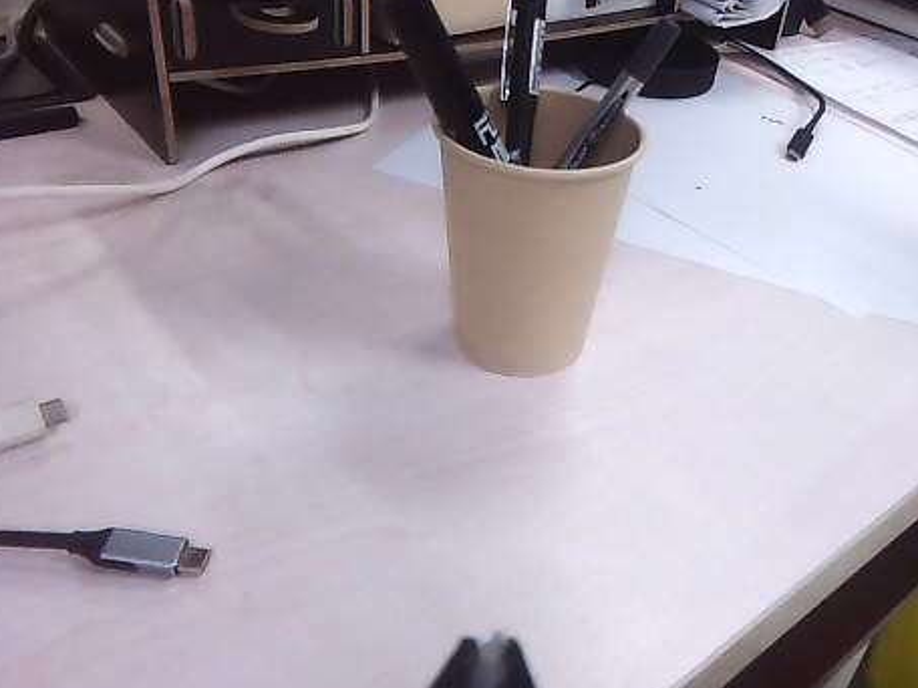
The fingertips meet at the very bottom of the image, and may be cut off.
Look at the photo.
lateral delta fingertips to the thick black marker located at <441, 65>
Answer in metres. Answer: left 0.038 m
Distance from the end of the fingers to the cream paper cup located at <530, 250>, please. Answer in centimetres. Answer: around 23.2 cm
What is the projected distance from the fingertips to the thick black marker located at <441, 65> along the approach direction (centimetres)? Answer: around 22.8 cm
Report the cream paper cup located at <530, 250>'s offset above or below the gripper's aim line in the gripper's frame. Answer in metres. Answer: down 0.059 m
